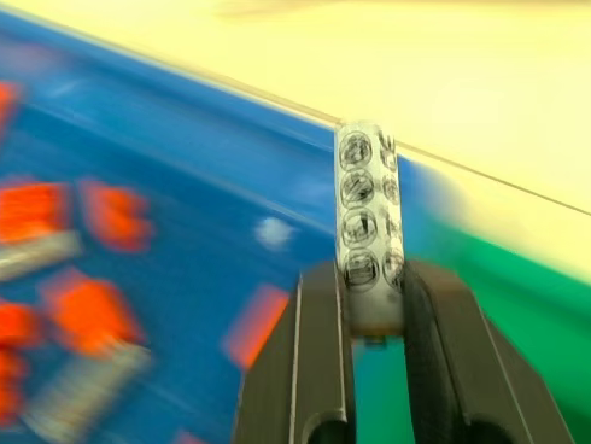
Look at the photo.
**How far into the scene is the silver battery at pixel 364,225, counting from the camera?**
I'd estimate 9.6 cm.

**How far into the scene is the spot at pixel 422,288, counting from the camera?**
I'd estimate 7.6 cm.

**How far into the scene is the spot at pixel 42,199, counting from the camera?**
I'd estimate 24.0 cm.

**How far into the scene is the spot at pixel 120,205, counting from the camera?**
I'd estimate 23.6 cm.

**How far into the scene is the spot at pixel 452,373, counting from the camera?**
I'd estimate 6.1 cm.

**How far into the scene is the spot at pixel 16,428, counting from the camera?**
I'd estimate 18.2 cm.

